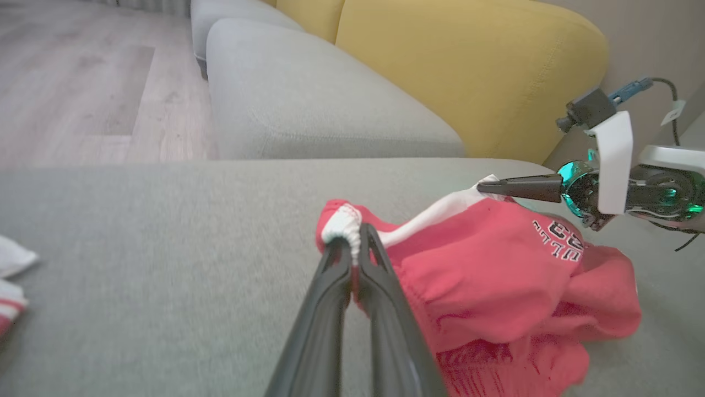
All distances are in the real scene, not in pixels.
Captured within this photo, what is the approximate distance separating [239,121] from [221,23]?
83.3cm

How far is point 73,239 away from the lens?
17.1 cm

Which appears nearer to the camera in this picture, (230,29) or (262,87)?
(262,87)

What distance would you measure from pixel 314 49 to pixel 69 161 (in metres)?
0.813

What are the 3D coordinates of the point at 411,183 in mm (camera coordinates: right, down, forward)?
(75, -35, 345)

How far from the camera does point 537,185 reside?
0.899 ft

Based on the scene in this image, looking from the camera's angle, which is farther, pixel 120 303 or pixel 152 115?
pixel 152 115

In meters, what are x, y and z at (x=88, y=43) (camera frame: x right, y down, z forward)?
(-1.481, -0.936, 1.414)

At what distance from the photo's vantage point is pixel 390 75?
102.0 cm

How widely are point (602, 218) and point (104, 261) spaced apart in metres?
0.402

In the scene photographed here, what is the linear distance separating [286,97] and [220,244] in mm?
431

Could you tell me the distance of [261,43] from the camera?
82.4 cm

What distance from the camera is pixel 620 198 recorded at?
0.724 ft

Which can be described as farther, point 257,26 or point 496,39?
point 257,26

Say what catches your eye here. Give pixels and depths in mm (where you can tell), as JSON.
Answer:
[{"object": "garment", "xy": [496, 280]}, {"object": "yellow back cushion", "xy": [468, 71], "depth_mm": 741}, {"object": "grey cushion", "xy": [308, 100], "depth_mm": 550}]

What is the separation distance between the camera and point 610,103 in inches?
9.23

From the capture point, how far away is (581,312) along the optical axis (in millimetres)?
178

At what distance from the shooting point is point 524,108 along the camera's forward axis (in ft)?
2.147
